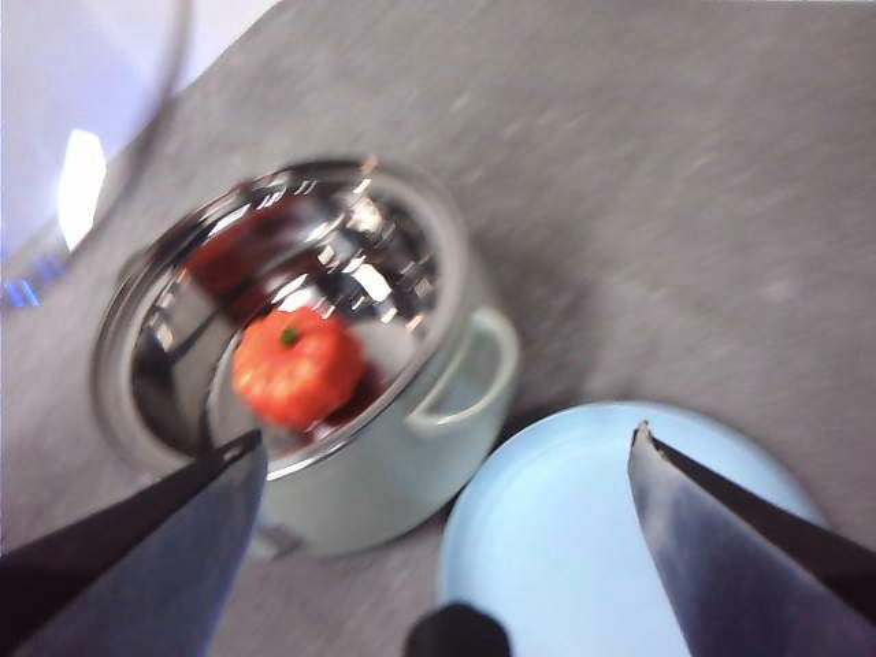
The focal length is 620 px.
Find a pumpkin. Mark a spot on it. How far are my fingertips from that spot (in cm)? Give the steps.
Where the fingertips would meet: at (448, 445), depth ≈ 13.4 cm
Pumpkin: at (294, 371), depth ≈ 36.2 cm
Ahead = object depth − fingertip depth = 36.2 − 13.4 = 22.8 cm
Right of the fingertips ≈ -9.0 cm
Down from the fingertips ≈ 0.1 cm
Total distance = √(ahead² + right² + down²) = √(22.8² + (-9.0)² + 0.1²) = 24.5 cm
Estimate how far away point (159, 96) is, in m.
0.815
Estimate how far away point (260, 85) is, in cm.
78.1
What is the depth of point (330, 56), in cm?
77.1
